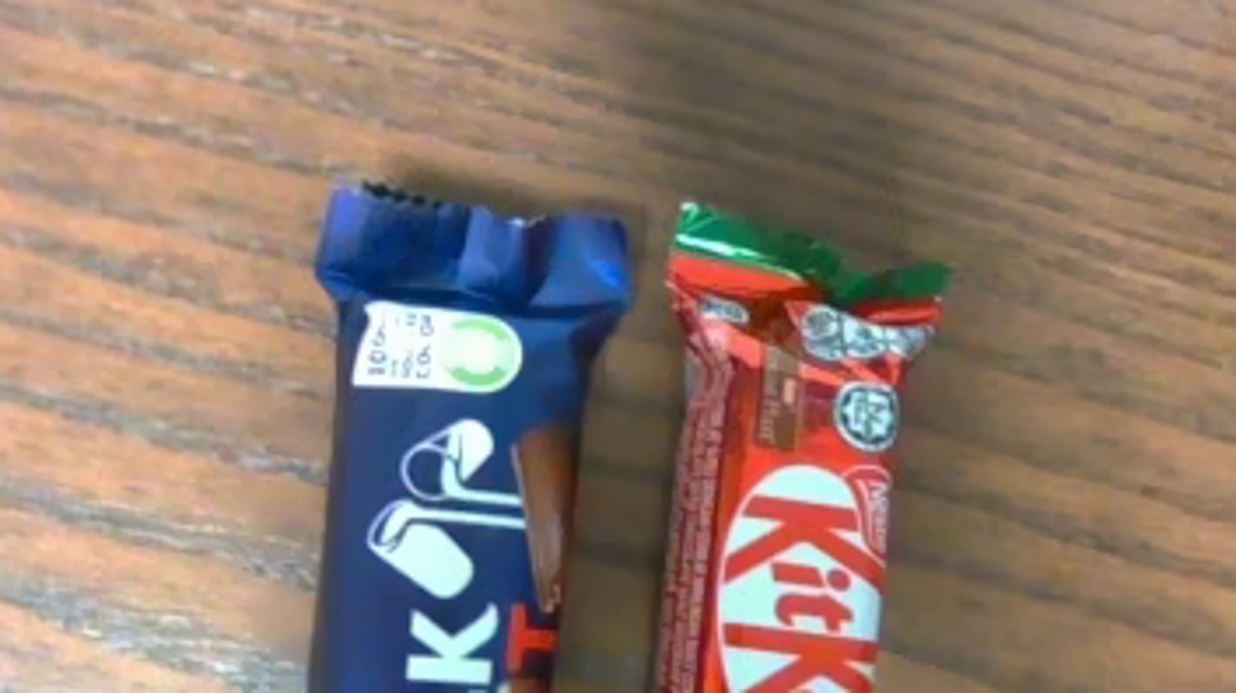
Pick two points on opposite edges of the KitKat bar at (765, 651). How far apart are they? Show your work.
Real size ≈ 2.8 cm
Opposite edges: (658, 637), (873, 667)
Apparent size = √((873 - 658)² + (667 - 637)²) = 217 px
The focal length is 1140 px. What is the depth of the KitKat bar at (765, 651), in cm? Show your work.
Depth = focal length × real size / apparent size = 1140 × 2.8 / 217 = 14.7 cm
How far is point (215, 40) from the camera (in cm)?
15.8
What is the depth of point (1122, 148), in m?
0.184
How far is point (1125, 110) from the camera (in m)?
0.185
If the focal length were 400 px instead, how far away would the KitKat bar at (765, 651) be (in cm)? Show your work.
Depth = focal length × real size / apparent size = 400 × 2.8 / 217 = 5.2 cm
